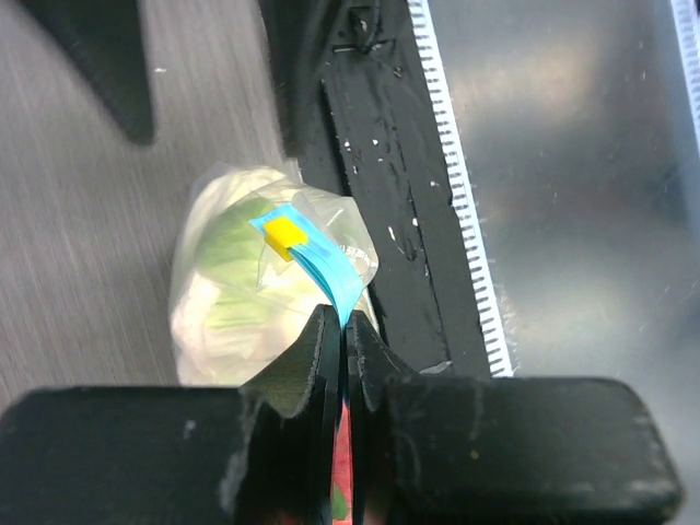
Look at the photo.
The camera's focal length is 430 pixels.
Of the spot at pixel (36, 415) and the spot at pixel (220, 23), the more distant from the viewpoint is the spot at pixel (220, 23).
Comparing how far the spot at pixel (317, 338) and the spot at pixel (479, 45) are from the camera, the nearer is the spot at pixel (317, 338).
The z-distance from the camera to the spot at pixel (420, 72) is 42.5 centimetres.
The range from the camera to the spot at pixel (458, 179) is 43.7 centimetres.
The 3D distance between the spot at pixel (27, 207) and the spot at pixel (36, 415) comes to 37.8 centimetres.
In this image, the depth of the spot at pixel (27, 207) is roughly 33.0 centimetres.
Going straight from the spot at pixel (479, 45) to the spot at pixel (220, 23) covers 26.1 centimetres.
